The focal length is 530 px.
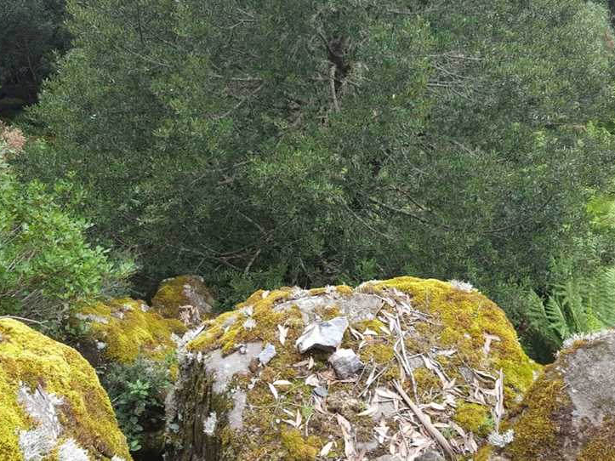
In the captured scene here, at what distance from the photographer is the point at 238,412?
2488mm

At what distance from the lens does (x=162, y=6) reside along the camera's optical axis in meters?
6.43

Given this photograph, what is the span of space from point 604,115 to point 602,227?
1736 mm

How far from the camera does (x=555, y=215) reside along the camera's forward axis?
562cm

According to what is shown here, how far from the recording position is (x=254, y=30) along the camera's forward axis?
6.27m

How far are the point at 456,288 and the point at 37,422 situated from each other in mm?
2371

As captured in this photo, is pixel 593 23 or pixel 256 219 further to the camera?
pixel 593 23

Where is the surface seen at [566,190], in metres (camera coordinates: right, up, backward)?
(2.72, 0.42, -5.60)

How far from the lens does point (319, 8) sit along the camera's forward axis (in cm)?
565

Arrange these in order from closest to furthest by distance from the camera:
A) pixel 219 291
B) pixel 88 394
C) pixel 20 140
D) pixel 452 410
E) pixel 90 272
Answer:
pixel 88 394 → pixel 452 410 → pixel 90 272 → pixel 219 291 → pixel 20 140

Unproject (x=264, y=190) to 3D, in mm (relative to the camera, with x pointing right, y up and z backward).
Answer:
(-446, 406, -5417)

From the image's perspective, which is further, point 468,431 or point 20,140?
point 20,140

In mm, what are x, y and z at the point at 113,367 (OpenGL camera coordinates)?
(-1439, -1019, -3903)

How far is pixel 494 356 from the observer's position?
2.82 meters

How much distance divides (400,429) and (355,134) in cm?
355

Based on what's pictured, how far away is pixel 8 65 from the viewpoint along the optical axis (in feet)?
55.2

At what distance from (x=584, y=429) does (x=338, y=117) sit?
4.08 meters

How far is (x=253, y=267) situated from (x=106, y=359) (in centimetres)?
324

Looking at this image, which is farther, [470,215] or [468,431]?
[470,215]

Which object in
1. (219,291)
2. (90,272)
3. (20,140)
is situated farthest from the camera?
(20,140)

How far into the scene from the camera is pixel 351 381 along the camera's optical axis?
2.58m

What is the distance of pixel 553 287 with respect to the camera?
22.5 feet

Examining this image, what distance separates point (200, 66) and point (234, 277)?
7.83 ft
